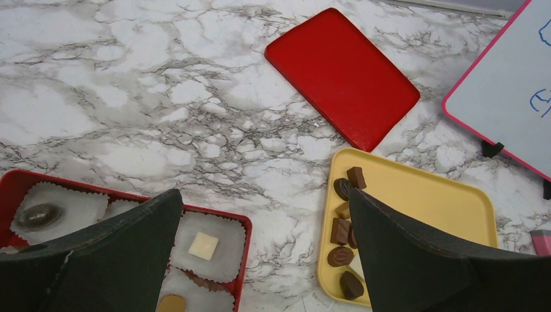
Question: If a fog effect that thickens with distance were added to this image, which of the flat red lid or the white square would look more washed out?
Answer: the flat red lid

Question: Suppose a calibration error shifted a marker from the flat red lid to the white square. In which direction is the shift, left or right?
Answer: left

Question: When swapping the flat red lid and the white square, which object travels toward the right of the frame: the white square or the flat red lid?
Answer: the white square

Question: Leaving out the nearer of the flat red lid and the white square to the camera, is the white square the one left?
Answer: no

